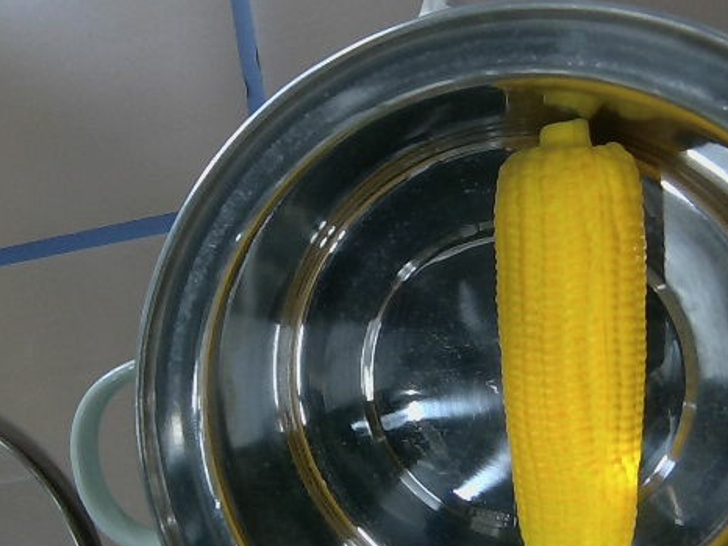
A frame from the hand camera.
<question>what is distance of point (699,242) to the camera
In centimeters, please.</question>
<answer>27.8 cm</answer>
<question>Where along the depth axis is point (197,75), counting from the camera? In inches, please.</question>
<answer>14.7 in</answer>
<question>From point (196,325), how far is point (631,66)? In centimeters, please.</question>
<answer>15.5 cm</answer>
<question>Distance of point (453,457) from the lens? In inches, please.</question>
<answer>12.7 in</answer>
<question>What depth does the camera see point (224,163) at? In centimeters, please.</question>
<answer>23.4 cm</answer>
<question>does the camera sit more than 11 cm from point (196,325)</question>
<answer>Yes</answer>
